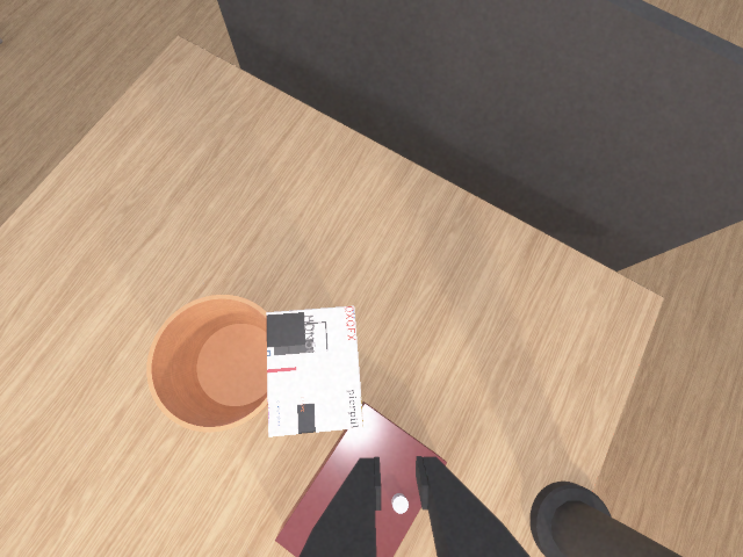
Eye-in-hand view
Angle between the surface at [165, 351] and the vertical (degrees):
6 degrees
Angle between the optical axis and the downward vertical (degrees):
15 degrees
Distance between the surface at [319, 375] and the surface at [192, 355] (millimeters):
282 millimetres
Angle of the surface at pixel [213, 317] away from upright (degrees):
12 degrees
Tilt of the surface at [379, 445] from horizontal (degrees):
0 degrees
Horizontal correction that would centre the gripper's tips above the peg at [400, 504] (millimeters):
99 millimetres
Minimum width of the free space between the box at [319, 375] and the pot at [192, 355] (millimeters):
13 millimetres
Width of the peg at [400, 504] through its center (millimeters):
16 millimetres
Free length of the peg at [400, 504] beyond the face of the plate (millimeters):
11 millimetres
